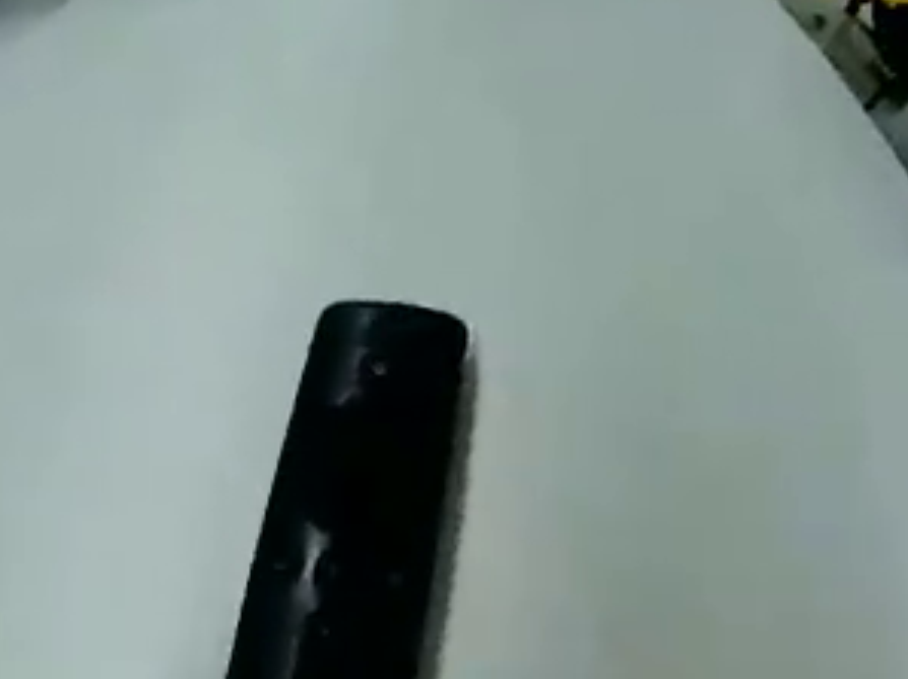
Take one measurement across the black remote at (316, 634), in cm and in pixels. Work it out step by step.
Physical span ~ 3.8 cm
Opposite edges: (239, 619), (419, 655)
Span in pixels = sqrt((419 - 239)**2 + (655 - 619)**2) = 184 px
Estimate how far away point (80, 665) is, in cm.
13.5
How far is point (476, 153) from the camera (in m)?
0.202
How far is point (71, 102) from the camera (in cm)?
23.5
